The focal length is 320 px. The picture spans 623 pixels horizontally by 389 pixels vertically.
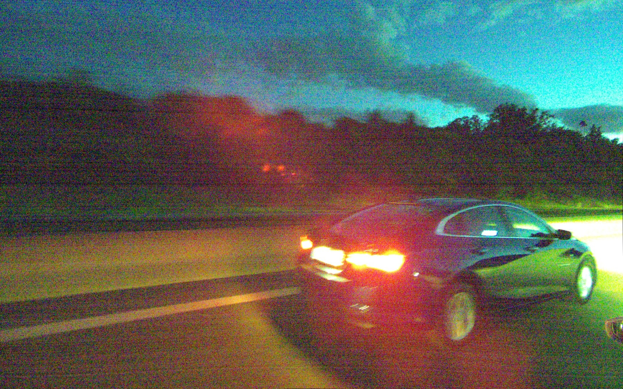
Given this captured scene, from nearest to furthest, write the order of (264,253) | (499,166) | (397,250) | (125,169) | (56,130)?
(264,253) → (397,250) → (125,169) → (56,130) → (499,166)

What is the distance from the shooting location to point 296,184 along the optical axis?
31979 millimetres

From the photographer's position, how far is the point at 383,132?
174 ft

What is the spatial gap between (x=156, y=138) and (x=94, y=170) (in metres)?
5.44

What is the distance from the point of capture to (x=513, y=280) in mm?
3669

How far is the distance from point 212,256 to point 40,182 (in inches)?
1101

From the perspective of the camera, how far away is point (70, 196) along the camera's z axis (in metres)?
22.8

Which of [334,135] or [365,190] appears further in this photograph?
[334,135]

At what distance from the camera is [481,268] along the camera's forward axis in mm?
3290

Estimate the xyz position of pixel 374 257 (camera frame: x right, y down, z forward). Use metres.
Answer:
(0.49, 0.48, 2.60)

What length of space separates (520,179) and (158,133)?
216ft

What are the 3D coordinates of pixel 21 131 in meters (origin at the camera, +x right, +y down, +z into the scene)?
(-24.82, -5.35, 27.17)

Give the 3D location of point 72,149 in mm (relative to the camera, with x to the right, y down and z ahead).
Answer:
(-17587, -3284, 23302)

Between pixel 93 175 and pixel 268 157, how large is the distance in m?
17.6

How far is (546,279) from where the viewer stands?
5.77 m

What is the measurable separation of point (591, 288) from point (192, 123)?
3493cm

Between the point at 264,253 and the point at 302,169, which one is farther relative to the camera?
the point at 302,169

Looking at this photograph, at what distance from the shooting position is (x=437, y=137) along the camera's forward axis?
63.3m

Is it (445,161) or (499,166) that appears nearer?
(445,161)

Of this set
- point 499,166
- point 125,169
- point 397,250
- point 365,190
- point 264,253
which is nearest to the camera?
point 264,253

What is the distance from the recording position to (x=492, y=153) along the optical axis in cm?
7368

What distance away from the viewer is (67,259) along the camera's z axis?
4.57 m

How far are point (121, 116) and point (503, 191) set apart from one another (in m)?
53.8
